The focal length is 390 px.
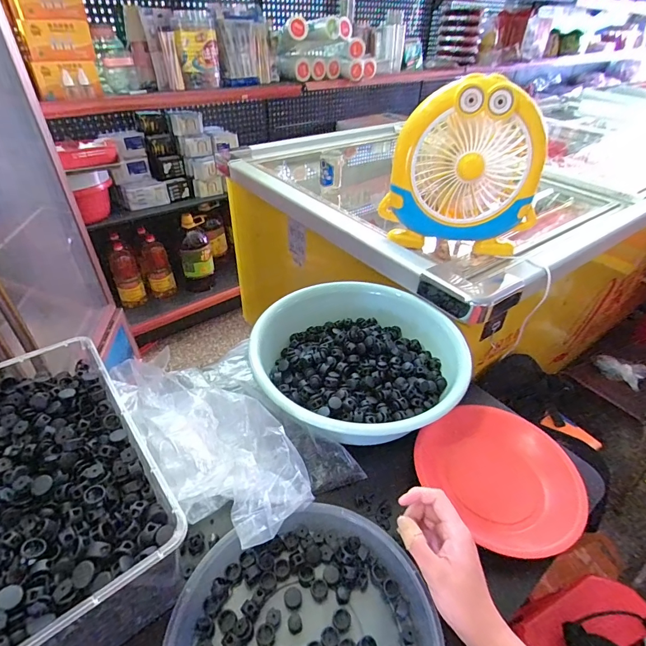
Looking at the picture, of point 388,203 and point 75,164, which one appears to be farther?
point 75,164

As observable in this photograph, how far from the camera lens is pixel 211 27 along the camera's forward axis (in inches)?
60.61

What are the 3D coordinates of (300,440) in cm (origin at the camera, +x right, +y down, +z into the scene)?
(-2.9, 15.2, 50.7)

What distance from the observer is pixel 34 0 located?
121.5 cm

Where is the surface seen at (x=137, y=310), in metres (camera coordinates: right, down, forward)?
(-0.887, -0.060, 1.875)

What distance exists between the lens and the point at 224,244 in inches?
80.87

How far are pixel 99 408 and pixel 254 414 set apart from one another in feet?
0.56

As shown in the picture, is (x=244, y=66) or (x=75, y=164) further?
(x=244, y=66)

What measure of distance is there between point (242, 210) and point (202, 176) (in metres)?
0.73

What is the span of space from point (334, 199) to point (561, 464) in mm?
741

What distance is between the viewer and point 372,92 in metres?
2.38

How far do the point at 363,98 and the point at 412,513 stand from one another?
2.52 metres

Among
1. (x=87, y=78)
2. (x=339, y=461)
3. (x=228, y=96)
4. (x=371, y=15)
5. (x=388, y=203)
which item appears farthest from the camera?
(x=371, y=15)

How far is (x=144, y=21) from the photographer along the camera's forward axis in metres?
1.42

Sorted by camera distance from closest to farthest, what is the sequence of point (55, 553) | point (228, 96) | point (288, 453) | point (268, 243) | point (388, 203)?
point (55, 553), point (288, 453), point (388, 203), point (268, 243), point (228, 96)

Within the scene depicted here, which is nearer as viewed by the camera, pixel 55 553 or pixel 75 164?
pixel 55 553

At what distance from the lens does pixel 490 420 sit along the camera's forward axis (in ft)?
1.79

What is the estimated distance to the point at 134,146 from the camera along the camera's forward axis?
166.0cm

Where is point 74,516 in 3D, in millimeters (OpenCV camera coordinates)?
(-212, 165, 334)

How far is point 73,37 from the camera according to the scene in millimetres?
1278

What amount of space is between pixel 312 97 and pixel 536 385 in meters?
2.00

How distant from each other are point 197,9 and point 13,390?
1645 mm

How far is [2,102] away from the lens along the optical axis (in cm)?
101.5
